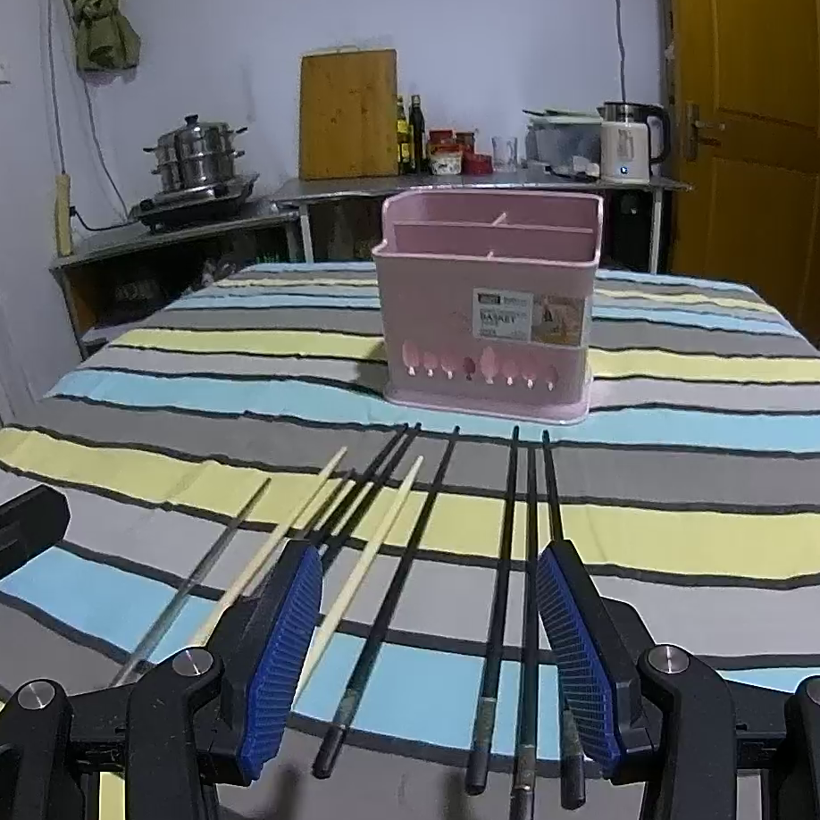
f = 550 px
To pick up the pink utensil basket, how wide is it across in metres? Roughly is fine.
0.14
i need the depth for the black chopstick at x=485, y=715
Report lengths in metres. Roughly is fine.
0.19
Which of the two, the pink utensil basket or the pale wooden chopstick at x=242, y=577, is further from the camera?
pink utensil basket
